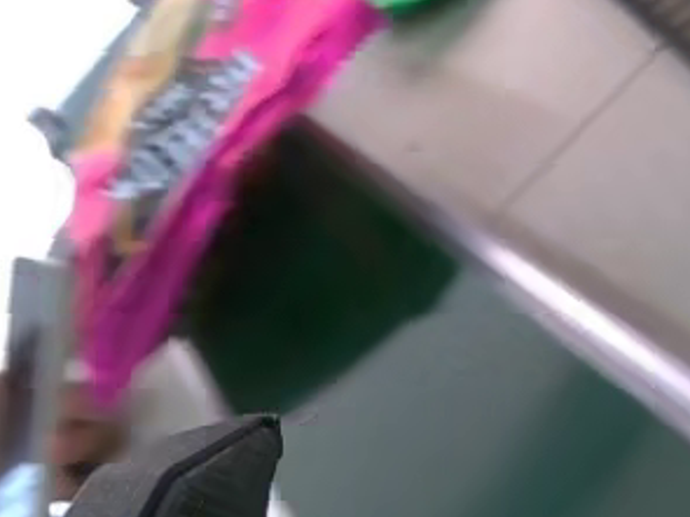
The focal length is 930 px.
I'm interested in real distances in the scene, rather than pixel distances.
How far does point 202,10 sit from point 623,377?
0.27 m

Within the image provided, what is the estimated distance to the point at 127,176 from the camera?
14.43 inches

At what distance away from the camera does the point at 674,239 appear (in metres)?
0.29

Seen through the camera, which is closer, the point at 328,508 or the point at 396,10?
the point at 328,508

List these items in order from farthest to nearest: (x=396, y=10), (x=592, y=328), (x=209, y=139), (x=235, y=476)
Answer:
1. (x=396, y=10)
2. (x=209, y=139)
3. (x=592, y=328)
4. (x=235, y=476)

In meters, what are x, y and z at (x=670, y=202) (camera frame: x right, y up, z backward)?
(0.110, 0.020, -0.304)

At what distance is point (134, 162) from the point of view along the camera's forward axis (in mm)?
369

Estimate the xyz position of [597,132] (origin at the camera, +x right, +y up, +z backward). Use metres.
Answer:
(0.098, 0.049, -0.355)

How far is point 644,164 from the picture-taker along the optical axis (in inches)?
12.74

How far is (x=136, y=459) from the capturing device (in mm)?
86

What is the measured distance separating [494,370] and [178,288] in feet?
0.51

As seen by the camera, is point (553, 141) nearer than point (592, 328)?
No

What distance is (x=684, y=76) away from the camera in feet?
1.10

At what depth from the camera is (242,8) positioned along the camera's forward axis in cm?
37.5

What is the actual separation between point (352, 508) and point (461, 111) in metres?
0.25

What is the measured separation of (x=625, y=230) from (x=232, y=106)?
14.4 centimetres

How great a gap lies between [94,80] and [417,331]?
43.5 centimetres

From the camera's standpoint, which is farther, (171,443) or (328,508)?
(328,508)

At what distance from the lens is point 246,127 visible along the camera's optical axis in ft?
1.09

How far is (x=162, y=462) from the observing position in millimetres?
84

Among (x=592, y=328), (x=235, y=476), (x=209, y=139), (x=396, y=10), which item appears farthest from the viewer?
(x=396, y=10)

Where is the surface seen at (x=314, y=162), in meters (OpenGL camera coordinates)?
(-0.010, 0.033, -0.338)

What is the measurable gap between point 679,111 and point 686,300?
0.281 feet
